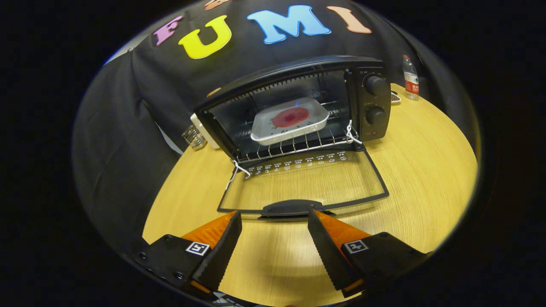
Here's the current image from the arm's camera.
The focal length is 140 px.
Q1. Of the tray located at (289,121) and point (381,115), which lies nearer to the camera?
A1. Point (381,115)

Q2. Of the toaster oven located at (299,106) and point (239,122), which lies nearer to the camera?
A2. The toaster oven located at (299,106)

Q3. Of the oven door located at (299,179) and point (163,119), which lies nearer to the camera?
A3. The oven door located at (299,179)

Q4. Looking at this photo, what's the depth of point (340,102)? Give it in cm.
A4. 23.8 centimeters

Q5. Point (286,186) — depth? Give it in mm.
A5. 246 millimeters

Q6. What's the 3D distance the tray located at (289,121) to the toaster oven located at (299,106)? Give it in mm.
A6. 61 millimeters

